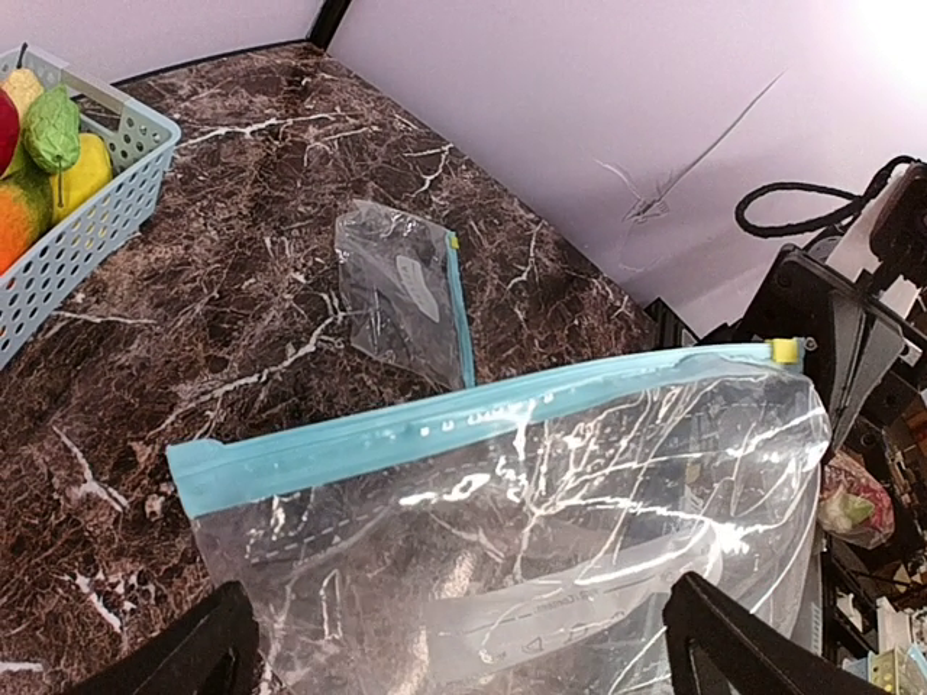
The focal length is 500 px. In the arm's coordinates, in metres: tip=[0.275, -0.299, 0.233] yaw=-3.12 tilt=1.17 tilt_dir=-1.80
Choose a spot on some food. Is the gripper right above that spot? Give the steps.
Food: pixel (91, 173)
Going straight down, the gripper lands at: (266, 649)
Offset right in the image ~ -0.210 m
Offset up in the image ~ 0.255 m
Image right, in the arm's axes = (cos(yaw), sin(yaw)) = (cos(-3.12), sin(-3.12)) = (-1.000, -0.022)
Image up, in the arm's axes = (-sin(yaw), cos(yaw)) = (0.022, -1.000)
Move = offset right * image right + offset up * image up = -0.210 * (-1.000, -0.022) + 0.255 * (0.022, -1.000) = (0.216, -0.250) m
Target = tip + move = (0.275, -0.299) + (0.216, -0.250) = (0.491, -0.549) m
Distance to move = sqrt(0.216**2 + (-0.250)**2) = 0.330 m
Lined up (within 0.02 m)? 0.330 >= 0.02, so no
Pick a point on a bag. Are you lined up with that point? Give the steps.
Bag: pixel (400, 288)
Going straight down, the gripper lands at: (266, 649)
Offset right in the image ~ 0.056 m
Offset up in the image ~ 0.296 m
Image right, in the arm's axes = (cos(yaw), sin(yaw)) = (cos(-3.12), sin(-3.12)) = (-1.000, -0.022)
Image up, in the arm's axes = (-sin(yaw), cos(yaw)) = (0.022, -1.000)
Move = offset right * image right + offset up * image up = 0.056 * (-1.000, -0.022) + 0.296 * (0.022, -1.000) = (-0.049, -0.297) m
Target = tip + move = (0.275, -0.299) + (-0.049, -0.297) = (0.226, -0.596) m
Distance to move = sqrt((-0.049)**2 + (-0.297)**2) = 0.301 m
Lined up (within 0.02 m)? 0.301 >= 0.02, so no
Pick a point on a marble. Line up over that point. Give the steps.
Marble: pixel (207, 329)
Going straight down, the gripper lands at: (266, 649)
Offset right in the image ~ -0.085 m
Offset up in the image ~ 0.206 m
Image right, in the arm's axes = (cos(yaw), sin(yaw)) = (cos(-3.12), sin(-3.12)) = (-1.000, -0.022)
Image up, in the arm's axes = (-sin(yaw), cos(yaw)) = (0.022, -1.000)
Move = offset right * image right + offset up * image up = -0.085 * (-1.000, -0.022) + 0.206 * (0.022, -1.000) = (0.090, -0.204) m
Target = tip + move = (0.275, -0.299) + (0.090, -0.204) = (0.365, -0.503) m
Distance to move = sqrt(0.090**2 + (-0.204)**2) = 0.223 m
Lined up before moving (within 0.02 m)? 0.223 >= 0.02, so no
